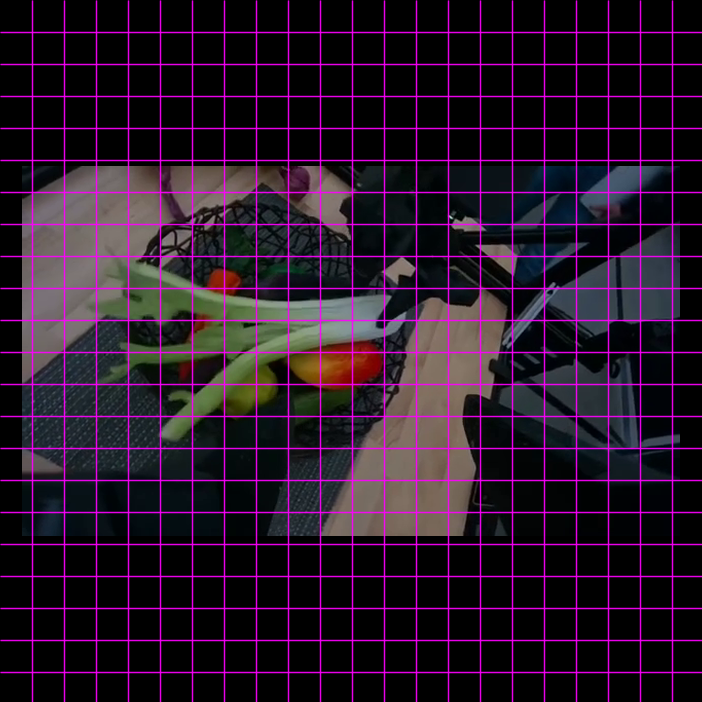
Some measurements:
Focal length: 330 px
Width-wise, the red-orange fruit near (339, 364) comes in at 0.05 m.
